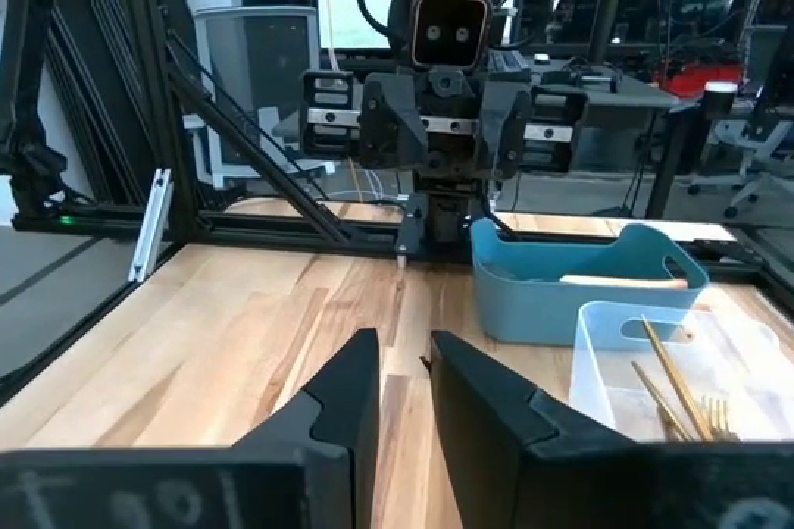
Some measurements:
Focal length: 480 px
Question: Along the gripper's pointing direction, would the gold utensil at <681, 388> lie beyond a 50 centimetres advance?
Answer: no

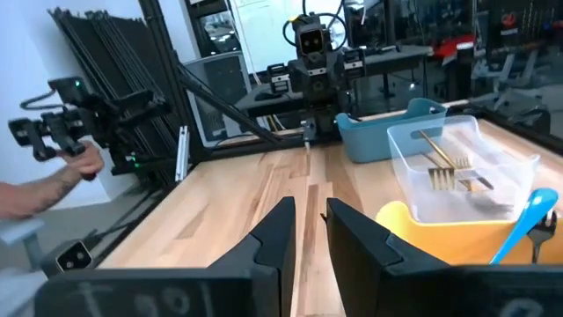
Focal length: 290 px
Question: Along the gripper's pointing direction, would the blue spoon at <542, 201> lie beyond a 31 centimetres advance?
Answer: no

